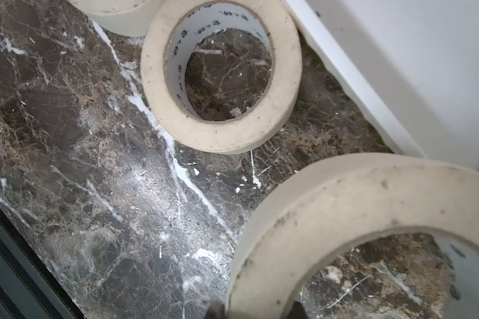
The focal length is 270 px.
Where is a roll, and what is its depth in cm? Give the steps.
Position in the image: (221, 2)
Opposite edges: (142, 48), (300, 78)
Apparent size = √((300 − 142)² + (78 − 48)²) = 161 px
True size ≈ 11.5 cm
Distance = focal length × true size / apparent size = 270 × 11.5 / 161 = 19.3 cm
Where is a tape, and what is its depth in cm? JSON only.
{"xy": [120, 6], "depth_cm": 19.5}
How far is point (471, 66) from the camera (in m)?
0.198
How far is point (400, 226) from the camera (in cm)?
7.9
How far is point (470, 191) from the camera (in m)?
0.077
